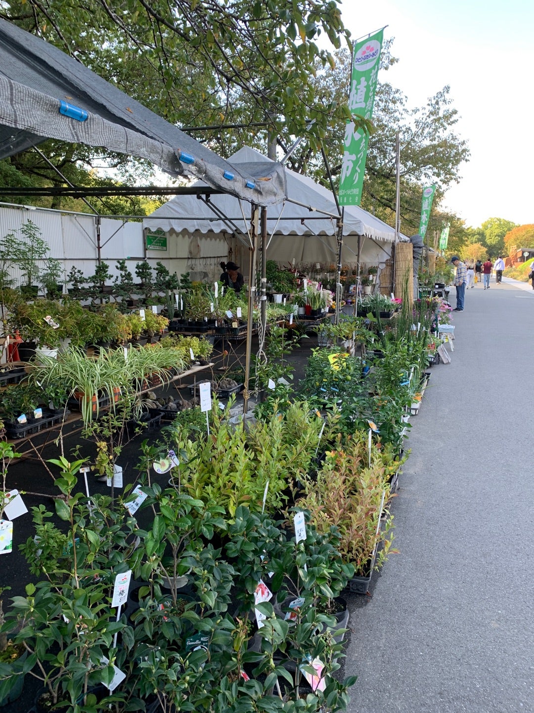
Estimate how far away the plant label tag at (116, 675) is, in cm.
141.3
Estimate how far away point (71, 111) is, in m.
1.784
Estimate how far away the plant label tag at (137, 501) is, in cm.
173.2
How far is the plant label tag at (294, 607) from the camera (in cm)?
169.5
